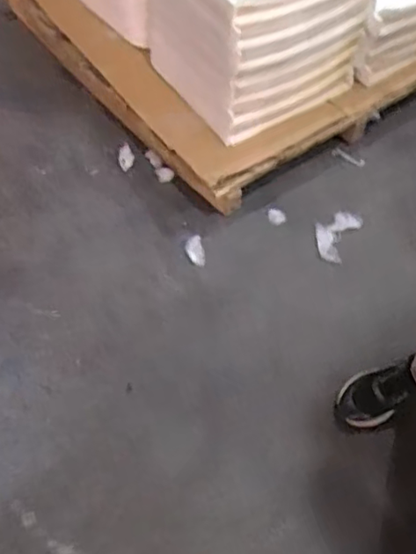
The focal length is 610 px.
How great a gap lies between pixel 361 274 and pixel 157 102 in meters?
0.82

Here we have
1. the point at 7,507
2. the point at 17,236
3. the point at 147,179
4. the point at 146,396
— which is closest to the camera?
the point at 7,507

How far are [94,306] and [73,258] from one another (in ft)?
0.49

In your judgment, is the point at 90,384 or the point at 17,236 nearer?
the point at 90,384

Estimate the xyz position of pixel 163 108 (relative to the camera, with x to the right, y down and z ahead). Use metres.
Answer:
(-0.136, -0.517, 1.891)

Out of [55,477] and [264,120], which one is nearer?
[55,477]

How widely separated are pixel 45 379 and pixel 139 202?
56.3 cm

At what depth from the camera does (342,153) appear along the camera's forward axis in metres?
1.77

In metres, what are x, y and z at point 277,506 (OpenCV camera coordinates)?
(0.144, 0.472, 1.231)

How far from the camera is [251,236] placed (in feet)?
5.37

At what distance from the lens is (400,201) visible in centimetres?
172.1

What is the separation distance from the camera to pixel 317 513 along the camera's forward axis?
1.23 metres

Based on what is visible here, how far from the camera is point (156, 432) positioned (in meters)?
1.30

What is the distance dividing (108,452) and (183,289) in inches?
18.13

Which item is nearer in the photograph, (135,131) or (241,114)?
(241,114)

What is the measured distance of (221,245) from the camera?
1623mm

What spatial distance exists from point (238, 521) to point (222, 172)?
83.9 centimetres

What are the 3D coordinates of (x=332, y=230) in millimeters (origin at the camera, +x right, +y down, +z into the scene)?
(341, -125, 1649)

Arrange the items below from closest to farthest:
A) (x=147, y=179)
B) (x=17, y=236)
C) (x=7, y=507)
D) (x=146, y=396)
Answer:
(x=7, y=507) < (x=146, y=396) < (x=17, y=236) < (x=147, y=179)

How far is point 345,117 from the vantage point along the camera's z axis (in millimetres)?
1733

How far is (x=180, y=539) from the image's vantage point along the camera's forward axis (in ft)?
3.95

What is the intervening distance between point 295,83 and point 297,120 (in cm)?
10.1

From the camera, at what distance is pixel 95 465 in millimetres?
1257
